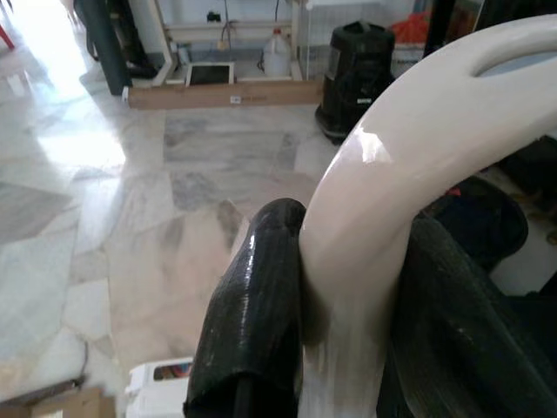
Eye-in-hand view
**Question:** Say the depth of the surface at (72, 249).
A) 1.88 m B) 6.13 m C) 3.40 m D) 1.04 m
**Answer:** D

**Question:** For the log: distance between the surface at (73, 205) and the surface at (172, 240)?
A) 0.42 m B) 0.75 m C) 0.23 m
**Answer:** A

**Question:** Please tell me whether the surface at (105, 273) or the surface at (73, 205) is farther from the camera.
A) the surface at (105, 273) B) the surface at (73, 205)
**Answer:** B

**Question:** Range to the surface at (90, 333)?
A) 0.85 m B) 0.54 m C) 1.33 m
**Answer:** A

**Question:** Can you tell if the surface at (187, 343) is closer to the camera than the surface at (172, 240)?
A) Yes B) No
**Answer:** A

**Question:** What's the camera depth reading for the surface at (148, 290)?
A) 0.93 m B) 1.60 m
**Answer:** A

